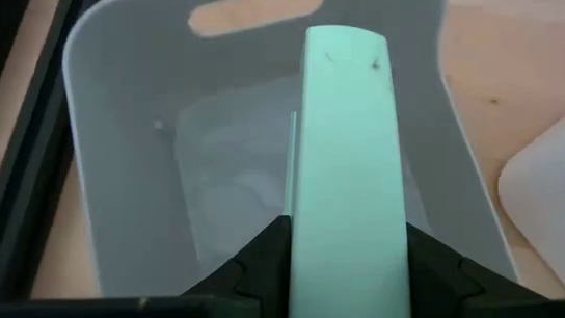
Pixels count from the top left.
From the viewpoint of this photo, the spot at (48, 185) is 19.2 cm away.
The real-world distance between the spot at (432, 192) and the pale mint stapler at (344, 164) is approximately 10.7 cm.
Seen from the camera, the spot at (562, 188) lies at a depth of 13.0 cm.
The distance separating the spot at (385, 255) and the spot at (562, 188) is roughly 10.6 cm.
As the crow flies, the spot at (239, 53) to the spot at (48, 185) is 12.9 cm.
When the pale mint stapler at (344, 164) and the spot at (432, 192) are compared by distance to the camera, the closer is the pale mint stapler at (344, 164).
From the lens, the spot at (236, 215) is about 18.6 cm away.
